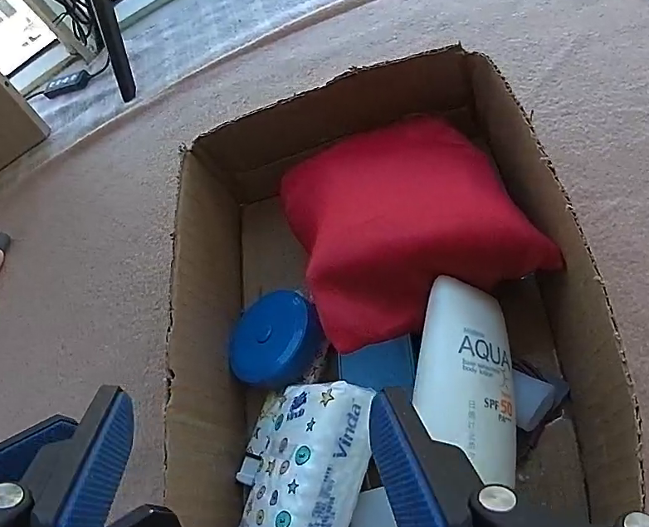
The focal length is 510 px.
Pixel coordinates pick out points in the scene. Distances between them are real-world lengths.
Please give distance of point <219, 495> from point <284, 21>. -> roughly 37.7 centimeters
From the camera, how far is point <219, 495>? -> The camera is 21.1 centimeters from point <219, 495>.
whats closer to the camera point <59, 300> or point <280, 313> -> Point <280, 313> is in front.
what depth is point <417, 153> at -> About 24.0 centimeters from the camera.
